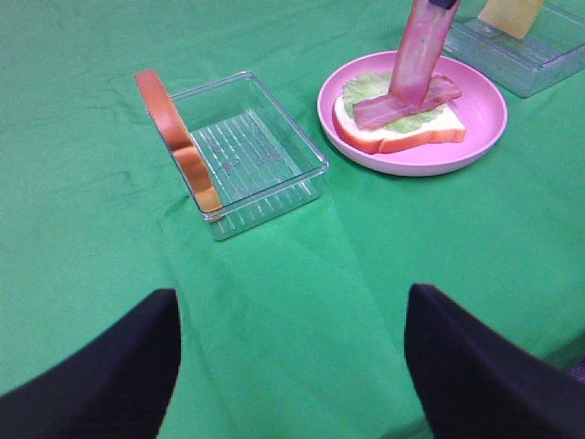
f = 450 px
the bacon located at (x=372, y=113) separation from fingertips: 41.2 cm
